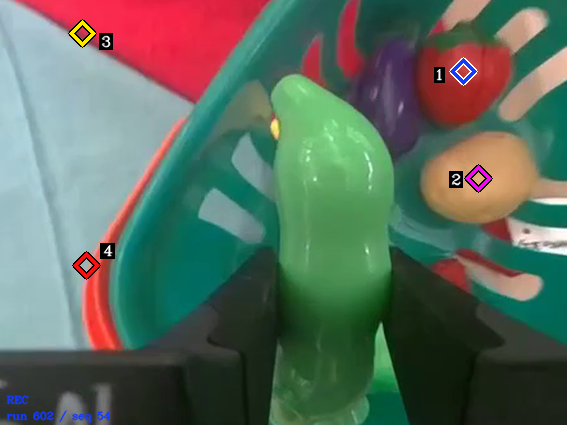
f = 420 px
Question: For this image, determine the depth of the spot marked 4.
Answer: 215 mm

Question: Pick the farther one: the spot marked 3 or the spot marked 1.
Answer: the spot marked 3

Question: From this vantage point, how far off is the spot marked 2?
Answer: 193 mm

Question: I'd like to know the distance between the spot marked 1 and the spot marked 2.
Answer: 50 mm

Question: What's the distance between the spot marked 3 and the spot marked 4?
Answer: 126 mm

